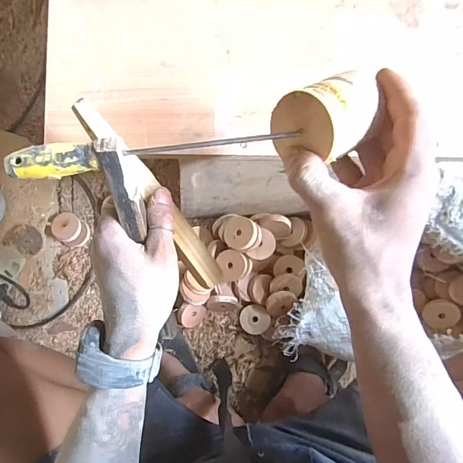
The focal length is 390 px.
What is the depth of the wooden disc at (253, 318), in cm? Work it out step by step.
Endpoints: (238, 320), (271, 320)
True size ~ 5.5 cm
Size in pixels = 271 - 238 = 33 px
Distance from the camera = focal length * true size / size in pixels = 390 * 5.5 / 33 = 65.0 cm
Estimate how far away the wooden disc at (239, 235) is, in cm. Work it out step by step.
Endpoints: (222, 233), (259, 233)
True size ~ 5.8 cm
Size in pixels = 259 - 222 = 37 px
Distance from the camera = focal length * true size / size in pixels = 390 * 5.8 / 37 = 61.1 cm
